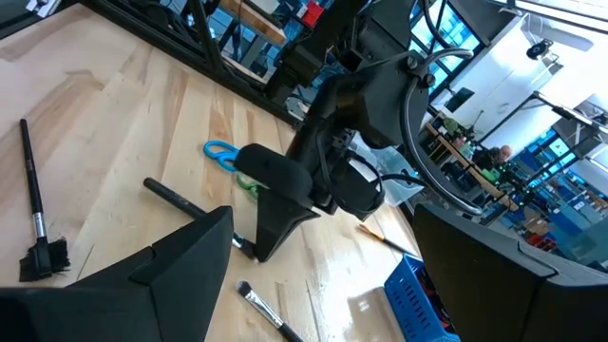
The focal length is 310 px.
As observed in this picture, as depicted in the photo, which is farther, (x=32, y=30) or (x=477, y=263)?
(x=32, y=30)

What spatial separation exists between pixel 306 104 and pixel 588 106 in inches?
176.65

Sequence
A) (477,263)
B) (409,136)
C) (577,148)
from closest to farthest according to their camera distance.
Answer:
(477,263), (409,136), (577,148)

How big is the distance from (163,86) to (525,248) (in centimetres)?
48.4

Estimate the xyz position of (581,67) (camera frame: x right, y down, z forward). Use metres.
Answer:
(3.431, -1.236, 3.782)

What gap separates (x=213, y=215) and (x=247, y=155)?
0.504 ft

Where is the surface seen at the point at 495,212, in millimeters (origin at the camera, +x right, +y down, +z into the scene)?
(2064, 471, 3306)

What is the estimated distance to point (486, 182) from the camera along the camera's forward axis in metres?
3.143

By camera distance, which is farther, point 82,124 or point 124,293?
point 82,124

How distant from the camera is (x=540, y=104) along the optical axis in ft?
12.068

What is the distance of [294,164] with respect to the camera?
245 millimetres

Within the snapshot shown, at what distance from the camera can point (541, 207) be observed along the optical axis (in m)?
3.460

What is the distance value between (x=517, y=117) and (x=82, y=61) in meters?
4.520

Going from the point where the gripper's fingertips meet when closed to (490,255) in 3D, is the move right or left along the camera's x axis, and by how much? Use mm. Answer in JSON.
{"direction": "right", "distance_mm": 33}

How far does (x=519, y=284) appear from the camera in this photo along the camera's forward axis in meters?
0.063

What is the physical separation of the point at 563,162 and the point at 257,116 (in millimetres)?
4111

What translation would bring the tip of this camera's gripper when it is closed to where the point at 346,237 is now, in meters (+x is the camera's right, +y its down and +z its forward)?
(0.056, 0.087, 0.367)

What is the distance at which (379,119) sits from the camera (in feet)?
0.788

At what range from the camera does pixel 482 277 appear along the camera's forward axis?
0.074m

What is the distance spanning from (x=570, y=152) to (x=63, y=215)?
14.667 ft

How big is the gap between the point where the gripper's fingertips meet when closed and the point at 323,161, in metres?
0.189

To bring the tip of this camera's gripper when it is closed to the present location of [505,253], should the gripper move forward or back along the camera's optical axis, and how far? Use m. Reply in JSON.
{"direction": "back", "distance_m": 0.040}

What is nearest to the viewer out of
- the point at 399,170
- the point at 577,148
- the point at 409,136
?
the point at 409,136

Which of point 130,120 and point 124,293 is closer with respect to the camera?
point 124,293

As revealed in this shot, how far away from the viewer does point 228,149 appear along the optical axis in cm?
44.1

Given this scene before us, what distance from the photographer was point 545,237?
340.3cm

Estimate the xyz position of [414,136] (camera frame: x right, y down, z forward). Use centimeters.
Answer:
(9.0, -2.6, 25.0)
